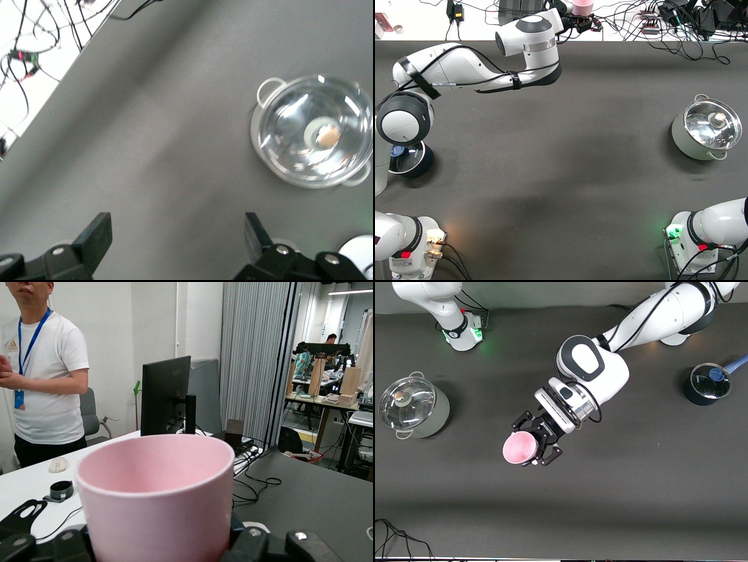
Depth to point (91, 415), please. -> 2054 millimetres or so.
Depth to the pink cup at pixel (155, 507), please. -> 82 millimetres or so.
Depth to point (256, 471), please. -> 1055 millimetres or so.
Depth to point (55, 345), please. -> 1080 millimetres or so.
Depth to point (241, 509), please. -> 815 millimetres or so.
